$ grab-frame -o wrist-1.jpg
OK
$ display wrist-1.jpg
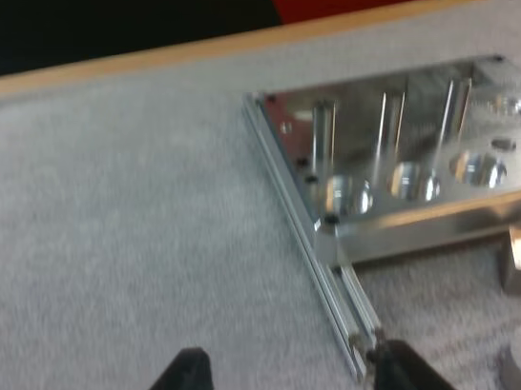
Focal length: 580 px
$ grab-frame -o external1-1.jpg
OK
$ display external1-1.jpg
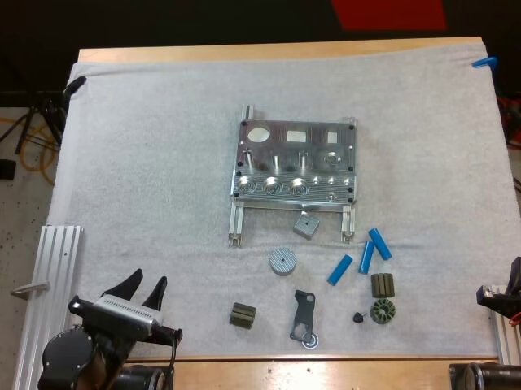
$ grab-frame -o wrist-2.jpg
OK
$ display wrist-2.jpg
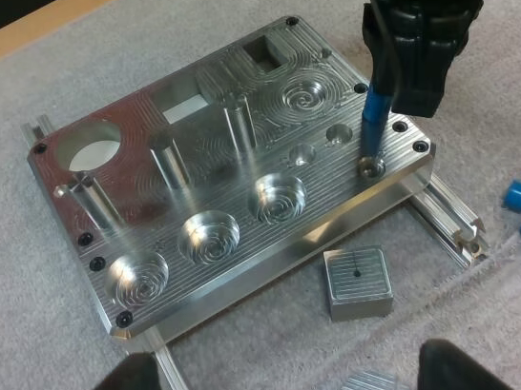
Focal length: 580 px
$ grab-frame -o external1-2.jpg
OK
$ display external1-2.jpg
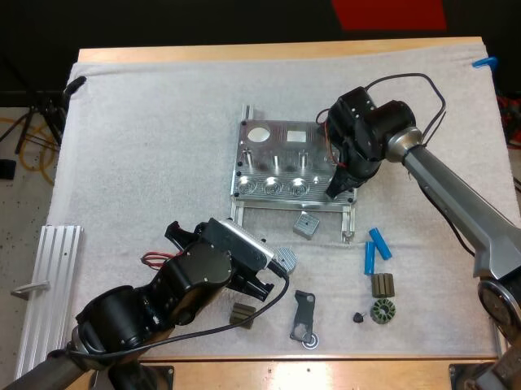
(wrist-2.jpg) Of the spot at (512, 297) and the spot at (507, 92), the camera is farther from the spot at (507, 92).
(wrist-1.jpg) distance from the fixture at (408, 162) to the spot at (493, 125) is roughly 8.8cm
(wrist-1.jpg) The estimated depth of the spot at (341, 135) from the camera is 47.2cm.
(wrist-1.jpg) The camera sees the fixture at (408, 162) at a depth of 44.1cm.
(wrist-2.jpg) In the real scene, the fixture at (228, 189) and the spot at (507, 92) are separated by 25.5cm, point to point.
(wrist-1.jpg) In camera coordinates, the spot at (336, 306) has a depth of 38.5cm.
